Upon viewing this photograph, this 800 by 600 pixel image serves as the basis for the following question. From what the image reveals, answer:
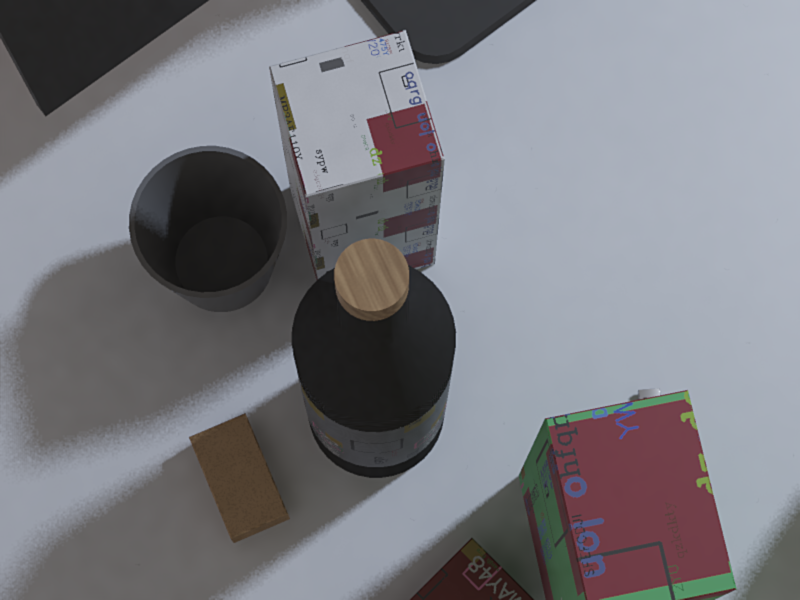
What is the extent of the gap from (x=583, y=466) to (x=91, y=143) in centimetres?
38.3

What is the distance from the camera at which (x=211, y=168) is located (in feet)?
3.287

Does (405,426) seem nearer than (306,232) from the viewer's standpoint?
Yes

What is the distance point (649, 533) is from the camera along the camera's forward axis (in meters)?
0.840

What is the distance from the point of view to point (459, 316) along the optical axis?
104.9cm

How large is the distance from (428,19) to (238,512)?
1.007 ft

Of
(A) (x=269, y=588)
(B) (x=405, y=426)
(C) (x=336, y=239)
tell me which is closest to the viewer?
(B) (x=405, y=426)

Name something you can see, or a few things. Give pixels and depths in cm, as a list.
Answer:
- box (239,478): 100.4 cm

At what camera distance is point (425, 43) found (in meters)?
1.077

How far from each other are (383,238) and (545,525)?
17.1 cm

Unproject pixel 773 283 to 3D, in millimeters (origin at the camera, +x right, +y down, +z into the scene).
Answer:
(212, -9, 1055)

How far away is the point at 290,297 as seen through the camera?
41.39 inches

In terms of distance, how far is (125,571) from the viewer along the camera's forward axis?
1.014 m

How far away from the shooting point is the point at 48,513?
40.21 inches

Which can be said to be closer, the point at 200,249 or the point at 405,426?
the point at 405,426

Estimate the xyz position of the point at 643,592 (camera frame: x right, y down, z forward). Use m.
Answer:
(0.109, 0.131, 0.834)

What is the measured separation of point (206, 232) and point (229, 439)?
125 mm

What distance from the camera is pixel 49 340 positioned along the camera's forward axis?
1044 millimetres
